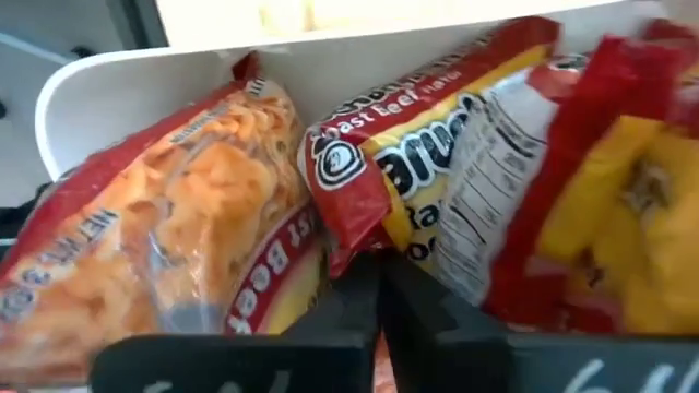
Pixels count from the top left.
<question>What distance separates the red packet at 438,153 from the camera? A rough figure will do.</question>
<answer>approx. 9 centimeters</answer>
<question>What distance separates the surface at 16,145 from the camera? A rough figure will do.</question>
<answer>approx. 107 centimeters</answer>
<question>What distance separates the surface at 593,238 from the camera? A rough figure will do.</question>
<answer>approx. 8 centimeters</answer>
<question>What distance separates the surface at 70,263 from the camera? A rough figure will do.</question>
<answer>approx. 7 centimeters</answer>
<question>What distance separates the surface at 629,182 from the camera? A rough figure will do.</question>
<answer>approx. 7 centimeters</answer>
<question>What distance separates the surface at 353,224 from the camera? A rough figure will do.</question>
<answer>approx. 9 centimeters</answer>
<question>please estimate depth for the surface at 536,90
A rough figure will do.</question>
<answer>approx. 8 centimeters</answer>
